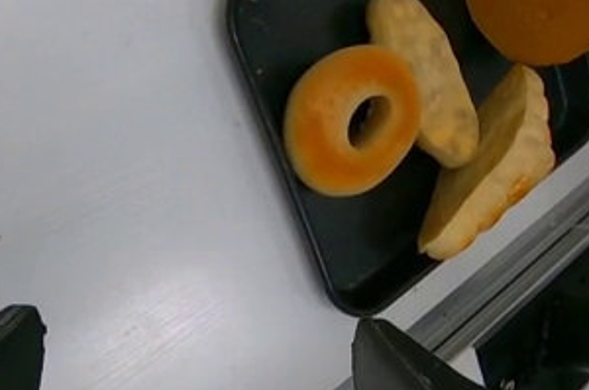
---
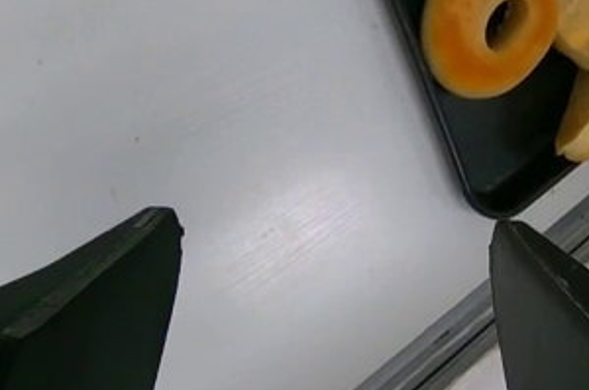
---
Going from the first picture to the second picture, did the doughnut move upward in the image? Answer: Yes.
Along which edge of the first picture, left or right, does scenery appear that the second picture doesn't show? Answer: Right.
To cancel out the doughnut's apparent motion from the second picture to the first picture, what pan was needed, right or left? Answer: Left.
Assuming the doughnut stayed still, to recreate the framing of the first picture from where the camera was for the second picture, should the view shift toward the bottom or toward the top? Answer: Toward the top.
